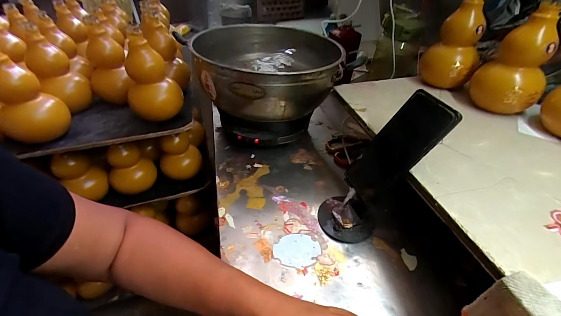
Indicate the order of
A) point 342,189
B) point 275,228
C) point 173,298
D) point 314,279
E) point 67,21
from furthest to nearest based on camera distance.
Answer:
point 67,21 > point 342,189 > point 275,228 > point 314,279 > point 173,298

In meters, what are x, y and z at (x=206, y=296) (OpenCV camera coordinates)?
(-0.073, 0.137, 0.267)

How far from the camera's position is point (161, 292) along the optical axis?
298 millimetres

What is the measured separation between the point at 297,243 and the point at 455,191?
0.226m

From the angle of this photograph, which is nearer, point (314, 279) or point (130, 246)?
point (130, 246)

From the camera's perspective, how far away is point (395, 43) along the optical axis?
2.021 ft

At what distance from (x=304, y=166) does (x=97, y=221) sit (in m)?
0.369

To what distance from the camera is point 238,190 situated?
0.495 metres

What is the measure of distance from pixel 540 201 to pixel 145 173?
700 millimetres

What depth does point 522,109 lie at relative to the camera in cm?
44.8

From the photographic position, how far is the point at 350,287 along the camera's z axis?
0.371 meters

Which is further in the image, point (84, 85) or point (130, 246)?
point (84, 85)

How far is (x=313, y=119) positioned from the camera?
0.688 metres

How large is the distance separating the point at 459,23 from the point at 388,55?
0.804 feet

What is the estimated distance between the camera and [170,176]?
0.658m

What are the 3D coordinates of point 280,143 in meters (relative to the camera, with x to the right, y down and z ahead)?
(0.000, -0.031, 0.592)

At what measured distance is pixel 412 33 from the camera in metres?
0.605

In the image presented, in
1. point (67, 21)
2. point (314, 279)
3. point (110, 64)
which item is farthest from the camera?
point (67, 21)

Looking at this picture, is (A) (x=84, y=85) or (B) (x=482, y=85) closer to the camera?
(B) (x=482, y=85)

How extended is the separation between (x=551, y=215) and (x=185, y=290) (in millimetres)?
415

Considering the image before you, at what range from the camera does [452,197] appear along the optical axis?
326 millimetres

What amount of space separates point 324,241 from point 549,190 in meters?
0.294

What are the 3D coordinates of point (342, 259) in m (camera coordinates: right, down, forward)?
(0.092, 0.151, 0.400)
